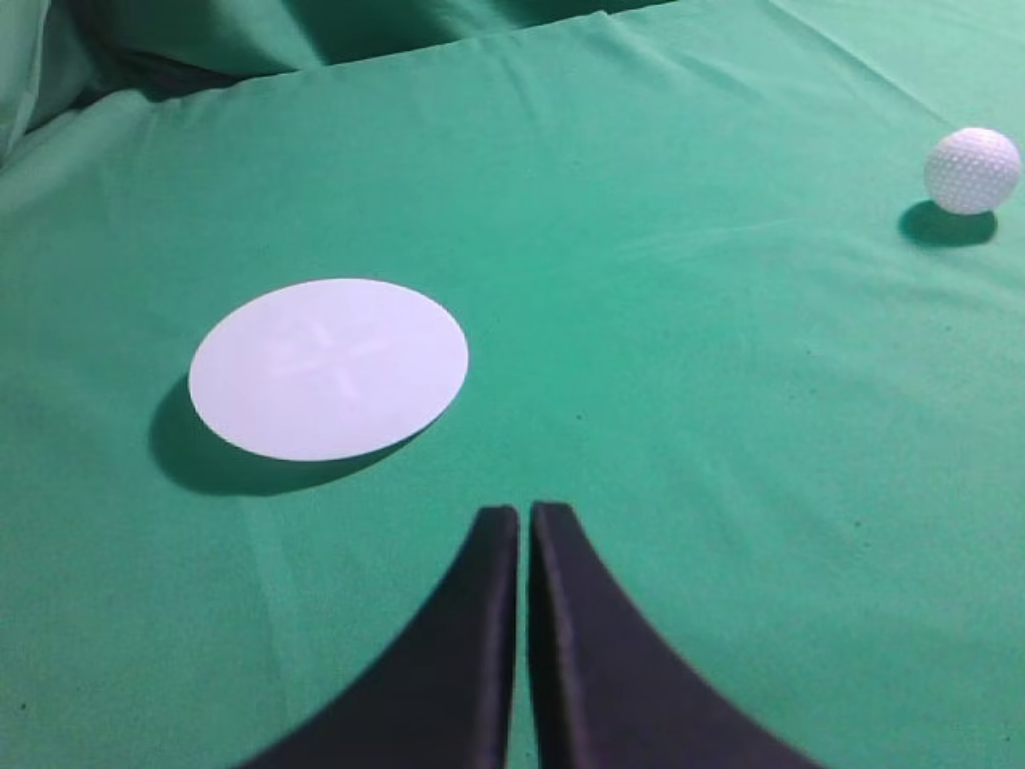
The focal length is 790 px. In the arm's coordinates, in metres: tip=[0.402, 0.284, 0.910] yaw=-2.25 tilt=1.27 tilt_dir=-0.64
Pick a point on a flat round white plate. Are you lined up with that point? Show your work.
Flat round white plate: at (329, 366)
Spot straight below the gripper: below the picture
Gap right in the picture ~ -0.097 m
Gap up in the picture ~ 0.192 m
Picture right, in the arm's axes = (cos(yaw), sin(yaw)) = (cos(-2.25), sin(-2.25)) = (-0.628, -0.778)
Picture up, in the arm's axes = (-sin(yaw), cos(yaw)) = (0.778, -0.628)
Move = gap right * picture right + gap up * picture up = -0.097 * (-0.628, -0.778) + 0.192 * (0.778, -0.628) = (0.210, -0.045) m
Goal = tip + move = (0.402, 0.284) + (0.210, -0.045) = (0.612, 0.239) m
Length of the move = sqrt(0.210**2 + (-0.045)**2) = 0.215 m
Lined up (within 0.02 m)? 0.215 >= 0.02, so no
